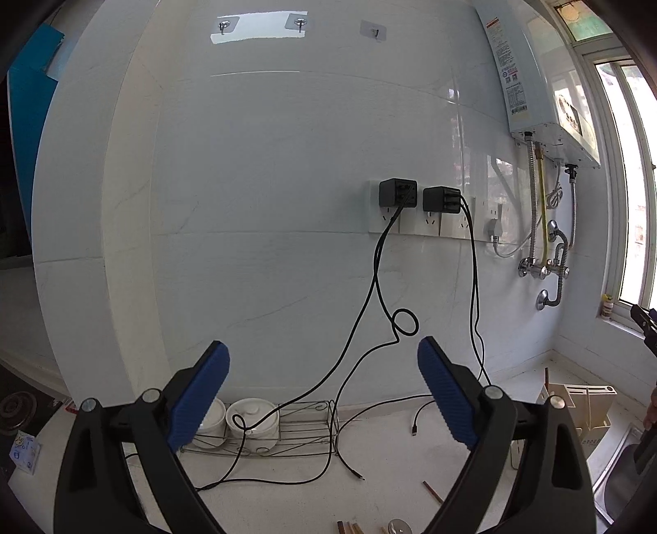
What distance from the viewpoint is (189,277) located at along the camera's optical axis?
39.2 cm

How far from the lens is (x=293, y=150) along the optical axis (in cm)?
37.3

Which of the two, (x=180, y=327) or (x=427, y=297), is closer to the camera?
(x=180, y=327)

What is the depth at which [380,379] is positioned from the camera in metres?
0.50

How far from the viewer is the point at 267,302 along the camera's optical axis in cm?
42.3

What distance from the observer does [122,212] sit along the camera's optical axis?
0.879ft

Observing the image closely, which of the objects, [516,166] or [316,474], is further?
[516,166]

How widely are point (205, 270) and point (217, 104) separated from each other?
11.60 inches

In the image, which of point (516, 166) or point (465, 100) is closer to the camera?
point (465, 100)

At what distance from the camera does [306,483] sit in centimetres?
32.5

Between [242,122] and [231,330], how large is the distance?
14.33 inches

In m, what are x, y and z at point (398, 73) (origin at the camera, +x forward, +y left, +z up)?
(0.361, -0.144, 0.396)

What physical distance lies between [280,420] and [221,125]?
0.58m

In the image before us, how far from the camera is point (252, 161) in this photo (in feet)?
1.21

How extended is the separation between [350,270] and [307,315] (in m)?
0.11

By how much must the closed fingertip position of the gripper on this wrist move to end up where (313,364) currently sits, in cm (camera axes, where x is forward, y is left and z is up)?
(33.4, 2.1, -13.4)

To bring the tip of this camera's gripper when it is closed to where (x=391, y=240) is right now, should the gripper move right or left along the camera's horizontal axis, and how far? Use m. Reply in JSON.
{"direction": "right", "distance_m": 0.118}

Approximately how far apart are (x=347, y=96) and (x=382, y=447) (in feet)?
2.18

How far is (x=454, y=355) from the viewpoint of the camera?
521mm

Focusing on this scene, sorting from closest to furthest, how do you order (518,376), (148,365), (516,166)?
(148,365)
(516,166)
(518,376)

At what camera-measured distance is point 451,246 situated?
1.488ft

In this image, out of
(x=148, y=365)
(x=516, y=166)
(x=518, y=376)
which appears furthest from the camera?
(x=518, y=376)

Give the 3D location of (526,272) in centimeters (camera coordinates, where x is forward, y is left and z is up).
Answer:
(49.3, -51.3, 0.8)

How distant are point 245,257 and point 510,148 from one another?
642 millimetres

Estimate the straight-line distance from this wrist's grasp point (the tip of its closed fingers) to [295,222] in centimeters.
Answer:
30.0

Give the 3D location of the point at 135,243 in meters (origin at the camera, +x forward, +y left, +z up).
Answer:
(0.312, 0.298, 0.051)

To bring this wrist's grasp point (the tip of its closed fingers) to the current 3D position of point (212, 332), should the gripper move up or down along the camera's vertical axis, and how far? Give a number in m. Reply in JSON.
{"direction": "down", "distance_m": 0.067}
